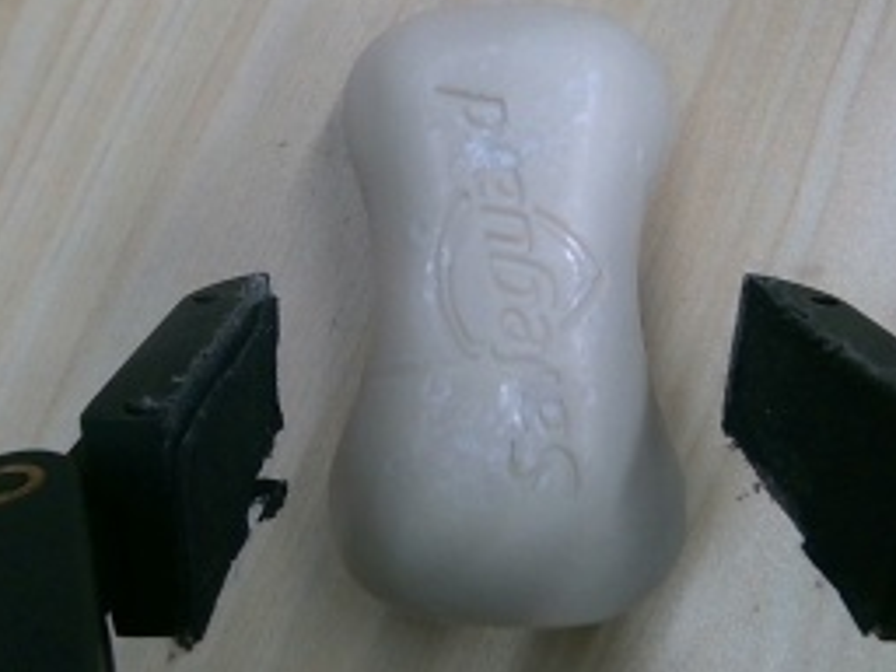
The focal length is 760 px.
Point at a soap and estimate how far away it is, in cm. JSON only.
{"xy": [509, 211], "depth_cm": 10.6}
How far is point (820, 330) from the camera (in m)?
0.082
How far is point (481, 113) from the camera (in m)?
0.109
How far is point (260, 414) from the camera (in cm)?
9.3
